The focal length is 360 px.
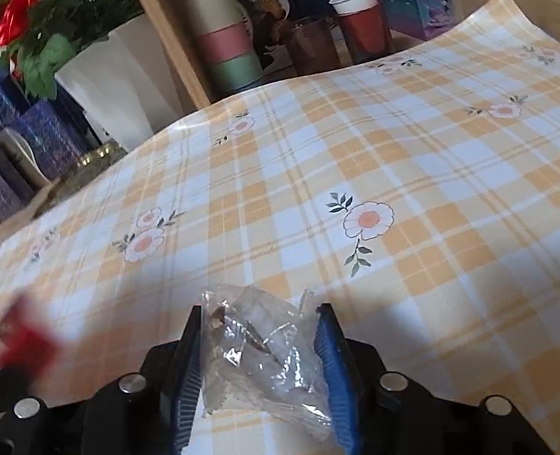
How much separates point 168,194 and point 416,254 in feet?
0.77

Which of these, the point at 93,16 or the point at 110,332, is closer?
the point at 110,332

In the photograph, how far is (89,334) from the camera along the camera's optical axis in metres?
0.22

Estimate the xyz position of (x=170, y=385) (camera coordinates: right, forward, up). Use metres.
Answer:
(-0.024, 0.073, -0.036)

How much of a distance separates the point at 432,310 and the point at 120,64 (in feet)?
1.40

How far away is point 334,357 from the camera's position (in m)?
0.09

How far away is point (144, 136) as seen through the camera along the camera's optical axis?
0.46 m

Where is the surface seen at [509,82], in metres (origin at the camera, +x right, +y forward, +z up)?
(0.222, 0.274, 0.139)

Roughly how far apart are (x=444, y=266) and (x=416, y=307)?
27mm

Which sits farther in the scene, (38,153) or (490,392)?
(38,153)

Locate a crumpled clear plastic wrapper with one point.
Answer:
(262, 359)

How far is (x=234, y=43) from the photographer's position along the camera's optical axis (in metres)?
0.41

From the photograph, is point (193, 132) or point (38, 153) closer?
point (193, 132)

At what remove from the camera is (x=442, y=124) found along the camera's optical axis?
25.6 centimetres

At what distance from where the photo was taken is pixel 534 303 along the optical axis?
13.0cm

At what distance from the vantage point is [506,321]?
5.12 inches

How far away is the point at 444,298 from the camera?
0.498 ft

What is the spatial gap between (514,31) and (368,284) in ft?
1.39
